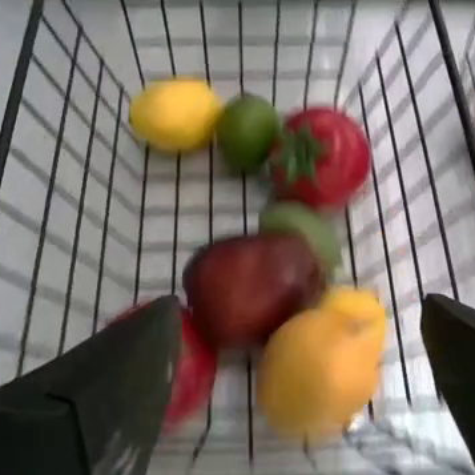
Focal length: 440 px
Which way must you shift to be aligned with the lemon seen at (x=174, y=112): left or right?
Confirmed: left.
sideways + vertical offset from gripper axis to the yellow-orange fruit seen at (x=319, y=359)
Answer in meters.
It's 0.017m to the right and 0.065m down.
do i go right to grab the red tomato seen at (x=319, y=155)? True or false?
True.
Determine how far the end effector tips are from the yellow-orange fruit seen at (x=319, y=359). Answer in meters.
About 0.099m straight-line.
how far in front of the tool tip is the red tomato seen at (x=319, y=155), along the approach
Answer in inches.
Estimated 7.0in.
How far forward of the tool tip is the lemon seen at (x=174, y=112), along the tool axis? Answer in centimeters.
22.0cm along the approach axis.
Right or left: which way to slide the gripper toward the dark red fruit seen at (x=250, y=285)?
Should be left.
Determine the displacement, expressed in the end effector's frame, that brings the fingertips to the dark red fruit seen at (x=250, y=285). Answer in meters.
The gripper should go 0.015m to the left, 0.043m down and 0.104m forward.
